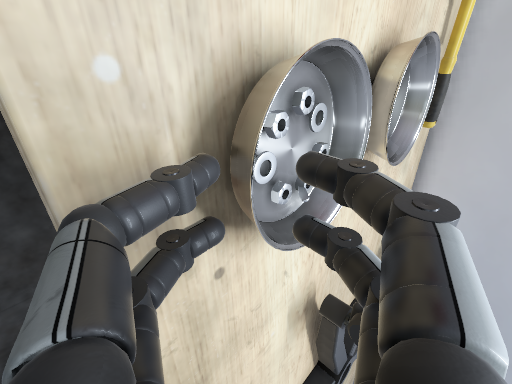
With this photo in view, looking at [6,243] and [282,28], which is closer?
[282,28]

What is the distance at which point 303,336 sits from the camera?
42.1cm

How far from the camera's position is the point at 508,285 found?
1.956 ft

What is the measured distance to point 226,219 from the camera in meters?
0.20

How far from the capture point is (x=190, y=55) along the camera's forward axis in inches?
5.33

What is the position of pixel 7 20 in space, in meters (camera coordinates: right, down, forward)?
(-0.083, -0.058, 0.087)

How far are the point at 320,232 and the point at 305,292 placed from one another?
10.52 inches

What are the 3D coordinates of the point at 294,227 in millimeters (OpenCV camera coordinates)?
(21, 19, 139)

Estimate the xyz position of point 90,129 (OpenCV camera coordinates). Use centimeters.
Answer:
(-7.3, -2.8, 11.4)

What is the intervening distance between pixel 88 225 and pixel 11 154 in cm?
96.1

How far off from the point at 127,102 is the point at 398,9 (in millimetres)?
321

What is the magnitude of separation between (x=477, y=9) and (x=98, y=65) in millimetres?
671

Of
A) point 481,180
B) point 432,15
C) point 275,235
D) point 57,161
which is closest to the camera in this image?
point 57,161

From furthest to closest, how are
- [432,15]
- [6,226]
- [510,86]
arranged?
1. [6,226]
2. [510,86]
3. [432,15]

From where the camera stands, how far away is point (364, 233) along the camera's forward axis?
1.589 feet

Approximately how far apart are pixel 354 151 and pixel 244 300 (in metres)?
0.18

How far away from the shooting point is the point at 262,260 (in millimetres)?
253

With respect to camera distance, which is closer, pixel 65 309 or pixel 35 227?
pixel 65 309

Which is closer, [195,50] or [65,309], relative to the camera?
[65,309]

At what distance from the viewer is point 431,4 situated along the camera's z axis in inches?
14.01

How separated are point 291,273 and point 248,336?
0.08 m

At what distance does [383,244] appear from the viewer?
73mm

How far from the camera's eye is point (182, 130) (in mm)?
146
